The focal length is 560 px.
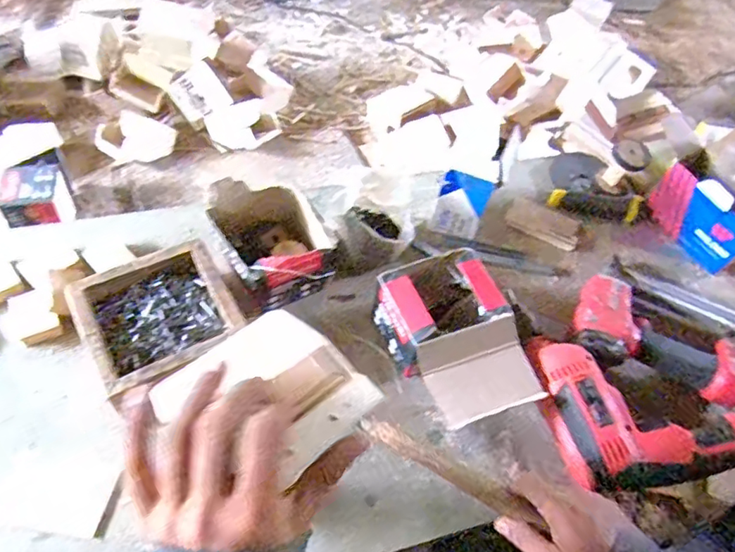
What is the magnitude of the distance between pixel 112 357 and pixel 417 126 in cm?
78.9

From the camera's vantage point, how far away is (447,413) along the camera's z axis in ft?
1.82

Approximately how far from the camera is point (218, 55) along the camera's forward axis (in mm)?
1230

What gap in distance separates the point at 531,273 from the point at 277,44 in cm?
95.2

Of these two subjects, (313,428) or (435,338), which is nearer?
(313,428)

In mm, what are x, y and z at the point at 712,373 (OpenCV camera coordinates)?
(377, 107, 616)

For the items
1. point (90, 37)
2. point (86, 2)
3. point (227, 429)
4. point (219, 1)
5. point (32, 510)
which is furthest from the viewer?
point (219, 1)

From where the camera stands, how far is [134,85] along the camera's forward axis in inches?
43.92

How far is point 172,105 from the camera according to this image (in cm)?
112.2

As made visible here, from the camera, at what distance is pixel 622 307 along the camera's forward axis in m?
0.64

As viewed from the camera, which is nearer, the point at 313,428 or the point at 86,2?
the point at 313,428

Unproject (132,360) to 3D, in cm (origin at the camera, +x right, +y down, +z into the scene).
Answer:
(-23.1, 8.3, 55.3)

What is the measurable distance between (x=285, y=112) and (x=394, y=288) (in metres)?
0.76

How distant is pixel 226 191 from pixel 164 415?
35.3 centimetres

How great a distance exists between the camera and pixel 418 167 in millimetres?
1181

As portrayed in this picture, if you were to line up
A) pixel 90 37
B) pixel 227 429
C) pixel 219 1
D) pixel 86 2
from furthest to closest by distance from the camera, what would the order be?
pixel 219 1 > pixel 86 2 > pixel 90 37 > pixel 227 429

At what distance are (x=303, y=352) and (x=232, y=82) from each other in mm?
1029

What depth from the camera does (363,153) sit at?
4.043 feet

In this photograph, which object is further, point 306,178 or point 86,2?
point 86,2

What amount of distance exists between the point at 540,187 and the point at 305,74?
757 mm

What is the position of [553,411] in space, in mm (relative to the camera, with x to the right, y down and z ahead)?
(187, 136, 565)

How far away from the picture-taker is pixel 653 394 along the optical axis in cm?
57.7

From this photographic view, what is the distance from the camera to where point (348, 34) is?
1498mm
